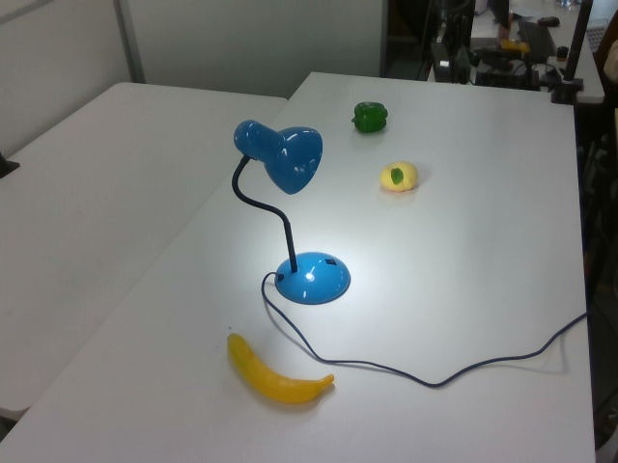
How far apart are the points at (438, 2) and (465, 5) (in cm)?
4.5
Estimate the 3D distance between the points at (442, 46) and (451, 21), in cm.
4.5
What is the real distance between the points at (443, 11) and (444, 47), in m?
0.059
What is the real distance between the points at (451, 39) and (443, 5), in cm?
6.6
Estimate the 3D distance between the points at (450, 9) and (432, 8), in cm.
3.5
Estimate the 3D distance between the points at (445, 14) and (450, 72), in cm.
11.9
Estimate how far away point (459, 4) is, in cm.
97.5
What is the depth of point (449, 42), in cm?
104.3
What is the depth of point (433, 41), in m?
1.001
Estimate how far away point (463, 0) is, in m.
0.973
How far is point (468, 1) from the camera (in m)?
0.980
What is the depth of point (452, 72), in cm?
108.5
